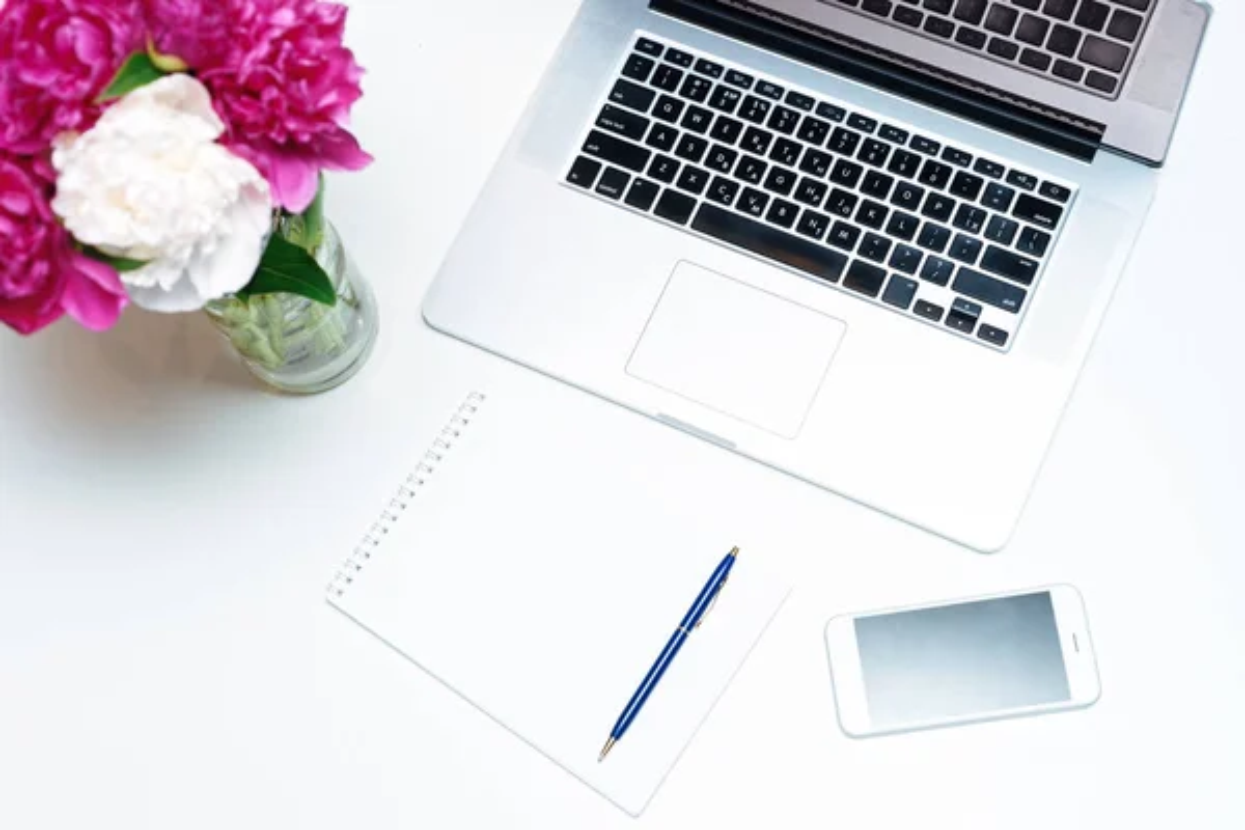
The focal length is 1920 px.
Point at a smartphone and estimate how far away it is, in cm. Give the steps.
Position in the image: (961, 660)
Endpoints: (833, 677), (1092, 646)
Size in pixels = sqrt((1092 - 833)^2 + (677 - 646)^2) = 261 px
Real size ≈ 13.8 cm
Distance = focal length * real size / size in pixels = 1920 * 13.8 / 261 = 101.5 cm
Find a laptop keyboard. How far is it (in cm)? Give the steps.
Position in the image: (824, 191)
Endpoints: (596, 113), (1040, 266)
Size in pixels = sqrt((1040 - 596)^2 + (266 - 113)^2) = 470 px
Real size ≈ 25.9 cm
Distance = focal length * real size / size in pixels = 1920 * 25.9 / 470 = 105.8 cm
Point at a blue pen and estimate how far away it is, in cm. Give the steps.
Position in the image: (673, 648)
Endpoints: (598, 762), (737, 548)
Size in pixels = sqrt((737 - 598)^2 + (762 - 548)^2) = 255 px
Real size ≈ 13.6 cm
Distance = focal length * real size / size in pixels = 1920 * 13.6 / 255 = 102.4 cm
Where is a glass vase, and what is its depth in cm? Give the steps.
Position in the image: (303, 322)
Endpoints: (256, 376), (353, 266)
Size in pixels = sqrt((353 - 256)^2 + (376 - 266)^2) = 147 px
Real size ≈ 7.8 cm
Distance = focal length * real size / size in pixels = 1920 * 7.8 / 147 = 101.9 cm
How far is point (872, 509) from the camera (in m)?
1.030
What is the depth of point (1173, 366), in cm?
104.5
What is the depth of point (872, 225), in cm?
104.7
